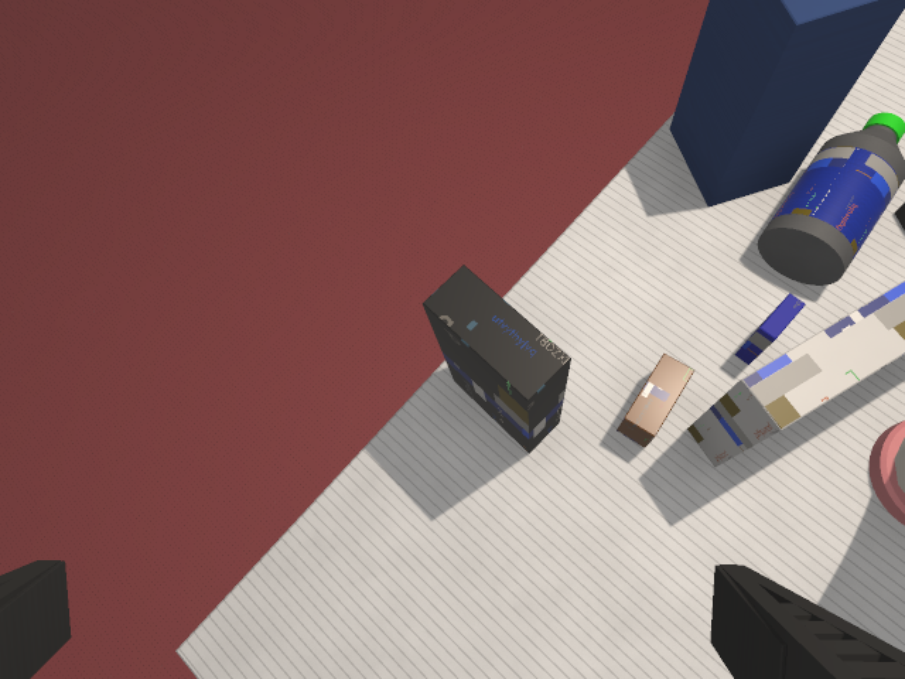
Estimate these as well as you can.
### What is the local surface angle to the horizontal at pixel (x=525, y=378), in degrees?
0

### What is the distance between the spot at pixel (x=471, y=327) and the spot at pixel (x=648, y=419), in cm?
17.7

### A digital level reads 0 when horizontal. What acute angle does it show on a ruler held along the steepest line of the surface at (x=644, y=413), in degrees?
0

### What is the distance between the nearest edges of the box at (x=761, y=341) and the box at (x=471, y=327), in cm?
15.6

